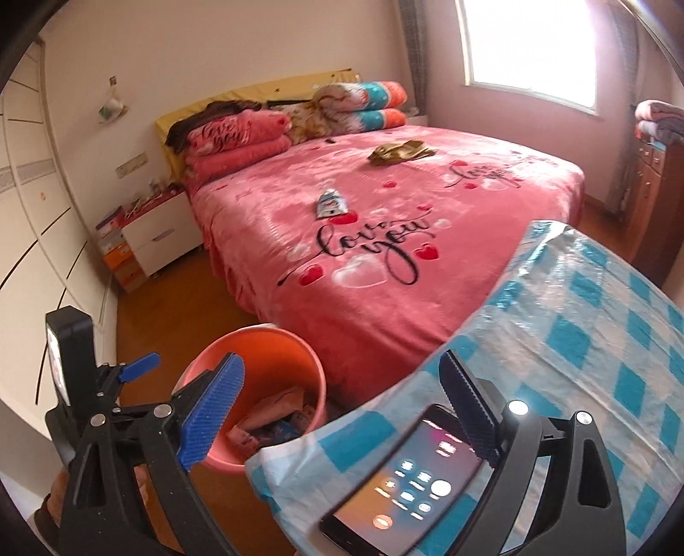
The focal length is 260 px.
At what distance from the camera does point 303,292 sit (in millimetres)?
487

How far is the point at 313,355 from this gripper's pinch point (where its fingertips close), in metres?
0.22

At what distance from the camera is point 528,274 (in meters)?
0.28

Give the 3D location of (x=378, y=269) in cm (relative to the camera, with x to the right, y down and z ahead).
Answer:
(6.4, -2.6, 48.7)

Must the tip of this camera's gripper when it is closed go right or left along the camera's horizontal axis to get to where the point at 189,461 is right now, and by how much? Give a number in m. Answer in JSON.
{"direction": "left", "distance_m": 0.052}

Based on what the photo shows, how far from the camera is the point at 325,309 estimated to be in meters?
0.44

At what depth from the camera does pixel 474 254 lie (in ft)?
1.60

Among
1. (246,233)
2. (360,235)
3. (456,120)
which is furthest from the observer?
(456,120)

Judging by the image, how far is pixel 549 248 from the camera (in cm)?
30.9

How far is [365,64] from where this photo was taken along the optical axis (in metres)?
2.05

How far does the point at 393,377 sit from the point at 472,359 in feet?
0.49

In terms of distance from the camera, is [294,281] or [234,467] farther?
[294,281]

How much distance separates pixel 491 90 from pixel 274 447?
3.02 m

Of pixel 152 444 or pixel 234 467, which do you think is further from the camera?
pixel 234 467

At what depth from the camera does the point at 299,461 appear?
0.18 meters

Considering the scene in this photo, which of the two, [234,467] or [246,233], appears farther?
[246,233]

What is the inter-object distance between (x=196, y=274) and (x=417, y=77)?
2923mm

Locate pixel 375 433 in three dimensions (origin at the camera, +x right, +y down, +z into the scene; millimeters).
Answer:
(24, 118, 182)

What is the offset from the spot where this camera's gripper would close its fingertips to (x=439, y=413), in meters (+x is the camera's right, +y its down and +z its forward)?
(0.073, 0.066, 0.050)

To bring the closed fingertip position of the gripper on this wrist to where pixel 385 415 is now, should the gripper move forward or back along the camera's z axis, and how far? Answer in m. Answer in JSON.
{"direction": "forward", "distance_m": 0.062}

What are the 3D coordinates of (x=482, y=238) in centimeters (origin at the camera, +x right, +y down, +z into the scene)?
(30.6, -10.1, 52.5)

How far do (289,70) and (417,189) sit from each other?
1.94 metres

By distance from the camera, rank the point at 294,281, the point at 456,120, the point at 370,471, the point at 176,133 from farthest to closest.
the point at 456,120
the point at 176,133
the point at 294,281
the point at 370,471

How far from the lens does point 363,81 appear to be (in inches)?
84.34

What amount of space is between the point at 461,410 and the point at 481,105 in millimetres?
2987

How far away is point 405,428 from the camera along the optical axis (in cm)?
18.0

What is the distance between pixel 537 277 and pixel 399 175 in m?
0.73
